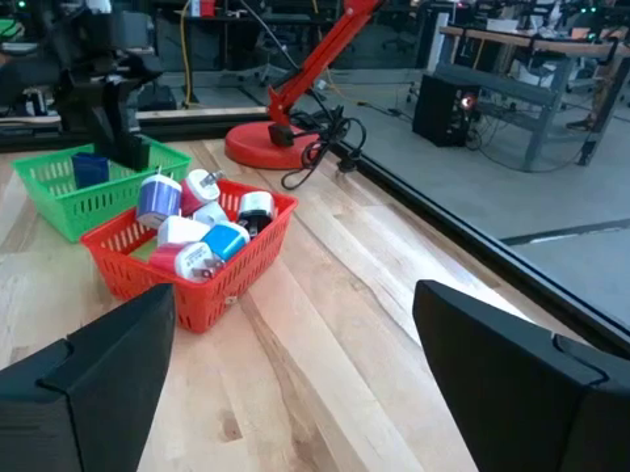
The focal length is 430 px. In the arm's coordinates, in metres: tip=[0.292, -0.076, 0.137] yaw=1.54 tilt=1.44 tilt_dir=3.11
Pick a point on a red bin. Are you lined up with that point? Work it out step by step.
Red bin: pixel (229, 282)
Where the gripper would land if it went straight down: below the image
Gap right in the image ≈ -0.038 m
Gap up in the image ≈ 0.167 m
Image right, in the arm's axes = (cos(yaw), sin(yaw)) = (cos(1.54), sin(1.54)) = (0.031, 1.000)
Image up, in the arm's axes = (-sin(yaw), cos(yaw)) = (-1.000, 0.031)
Move = gap right · image right + gap up · image up = -0.038 · (0.031, 1.000) + 0.167 · (-1.000, 0.031) = (-0.168, -0.033) m
New position = tip + move = (0.292, -0.076) + (-0.168, -0.033) = (0.124, -0.109) m
Length of the move = √((-0.168)² + (-0.033)²) = 0.171 m
Lined up (within 0.02 m)? 0.171 ≥ 0.02, so no
